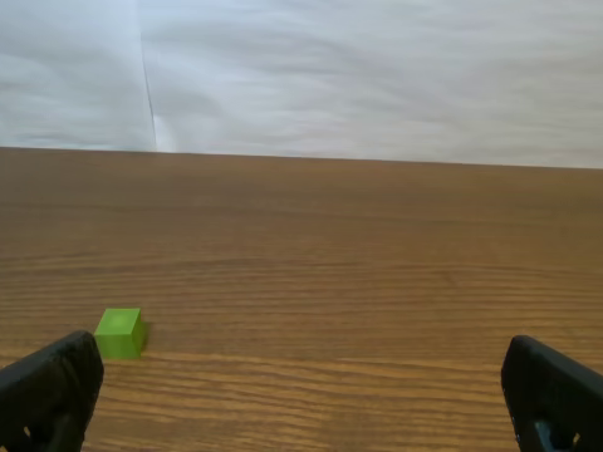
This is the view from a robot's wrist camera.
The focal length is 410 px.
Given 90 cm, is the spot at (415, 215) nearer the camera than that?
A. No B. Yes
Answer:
B
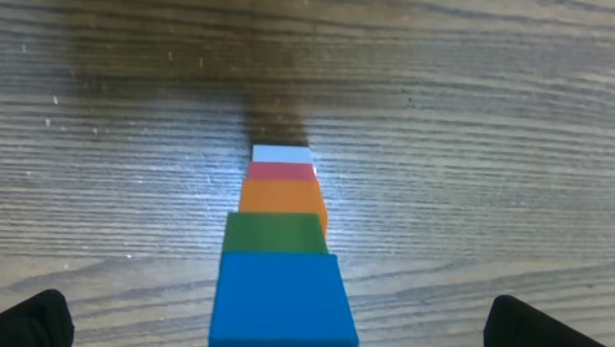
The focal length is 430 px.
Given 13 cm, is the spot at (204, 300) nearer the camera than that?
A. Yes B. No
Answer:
B
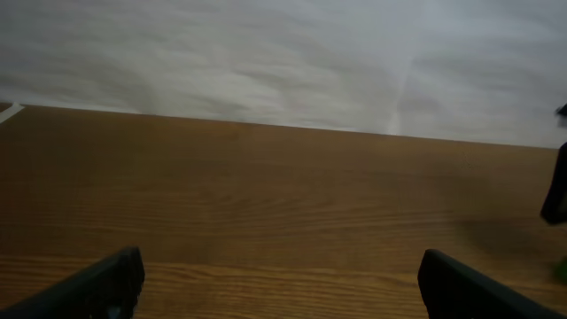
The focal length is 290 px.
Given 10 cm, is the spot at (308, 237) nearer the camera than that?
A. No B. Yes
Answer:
A
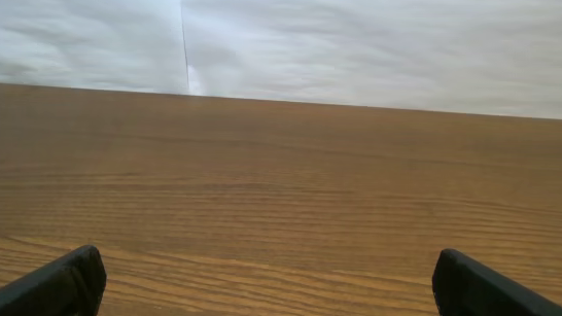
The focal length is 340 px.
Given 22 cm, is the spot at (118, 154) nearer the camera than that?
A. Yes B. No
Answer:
B
